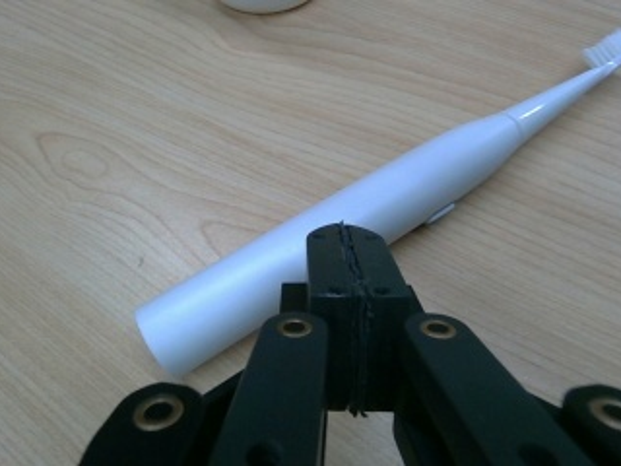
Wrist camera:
> Depth estimate for the toothbrush at (400, 195), please. Answer in cm. Tell me briefly.
Depth: 14.4cm.
> In terms of distance to the camera, which is greater: the spot at (418, 391) or the spot at (540, 173)? Tell me briefly.
The spot at (540, 173) is deeper.
> The spot at (45, 183) or the spot at (80, 414), farther from camera? Tell me briefly.
Looks like the spot at (45, 183).
> Based on this photo, what's the distance between the spot at (113, 309) and the toothbrush at (400, 195), in cm? Tell me briefly.
Best guess: 10.8cm.
> What's the camera's distance to the spot at (49, 148), in cm? Tell me briefly.
I'd estimate 18.9cm.
